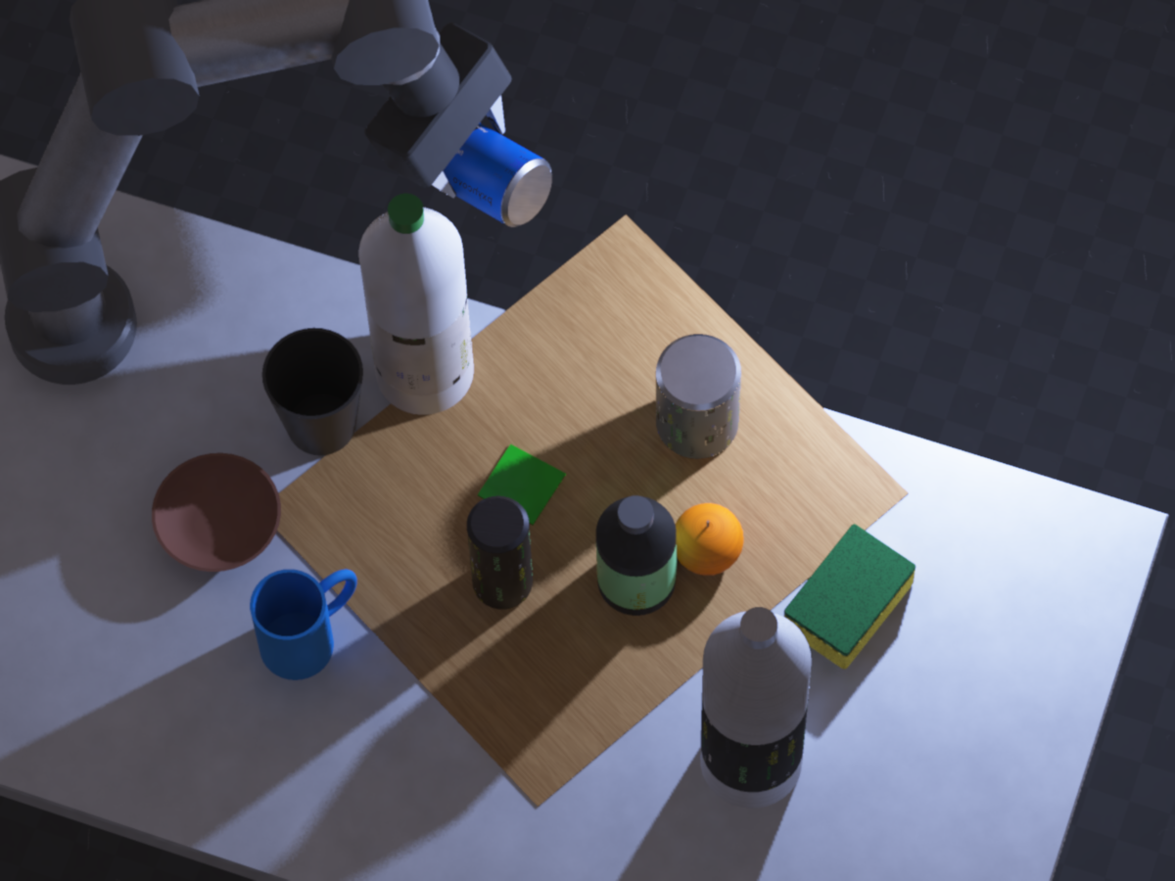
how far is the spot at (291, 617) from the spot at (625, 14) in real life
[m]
1.18
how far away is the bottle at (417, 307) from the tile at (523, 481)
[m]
0.24
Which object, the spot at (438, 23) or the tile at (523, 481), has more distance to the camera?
spot at (438, 23)
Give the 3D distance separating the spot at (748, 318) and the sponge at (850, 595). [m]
0.88
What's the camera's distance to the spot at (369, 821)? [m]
3.63
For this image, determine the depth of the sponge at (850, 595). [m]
3.66
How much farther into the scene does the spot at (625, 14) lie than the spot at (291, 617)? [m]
0.96
